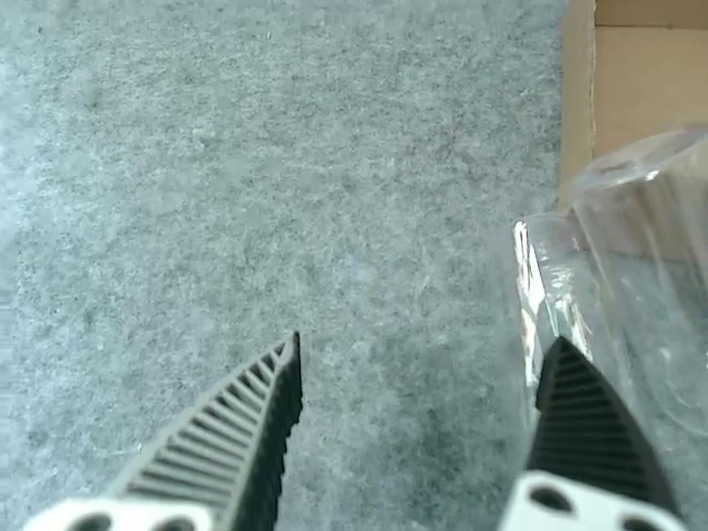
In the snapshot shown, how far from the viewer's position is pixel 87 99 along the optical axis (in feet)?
1.027

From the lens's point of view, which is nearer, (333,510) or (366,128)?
(333,510)

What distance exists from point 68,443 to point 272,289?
115 mm

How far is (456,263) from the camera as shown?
0.243 m

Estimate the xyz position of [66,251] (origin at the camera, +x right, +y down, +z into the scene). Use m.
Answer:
(-0.154, -0.010, 0.269)

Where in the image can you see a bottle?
(620, 254)

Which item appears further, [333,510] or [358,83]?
[358,83]

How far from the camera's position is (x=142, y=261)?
0.860ft

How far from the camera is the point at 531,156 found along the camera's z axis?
0.262 meters

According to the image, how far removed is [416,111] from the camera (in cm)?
28.4

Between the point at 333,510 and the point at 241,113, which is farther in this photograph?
the point at 241,113

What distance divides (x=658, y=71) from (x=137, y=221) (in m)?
0.301

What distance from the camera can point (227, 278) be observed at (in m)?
0.253

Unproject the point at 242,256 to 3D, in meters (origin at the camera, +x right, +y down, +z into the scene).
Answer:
(-0.057, -0.007, 0.258)

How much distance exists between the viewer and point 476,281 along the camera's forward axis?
0.238 m

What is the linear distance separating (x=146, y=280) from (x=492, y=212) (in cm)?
18.0

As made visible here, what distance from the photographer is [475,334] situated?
22.8 centimetres

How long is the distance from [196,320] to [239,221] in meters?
0.057
